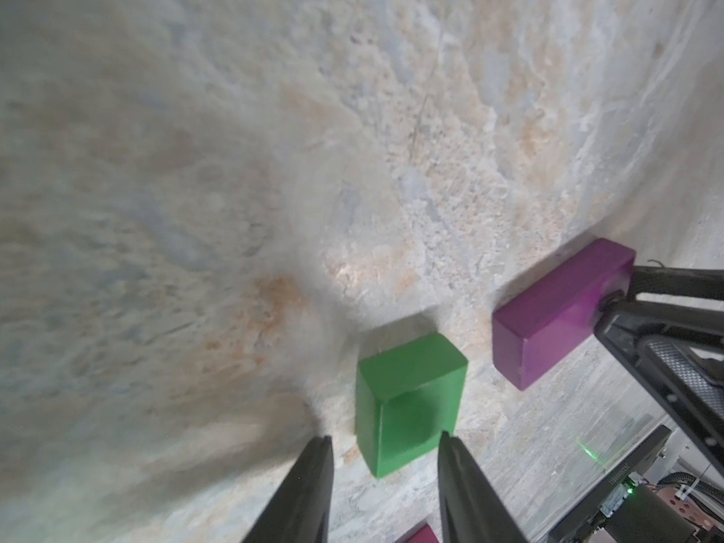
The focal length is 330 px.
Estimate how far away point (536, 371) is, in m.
0.12
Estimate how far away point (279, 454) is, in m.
0.09
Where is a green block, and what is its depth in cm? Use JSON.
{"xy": [409, 375], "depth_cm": 8.6}
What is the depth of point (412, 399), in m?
0.08
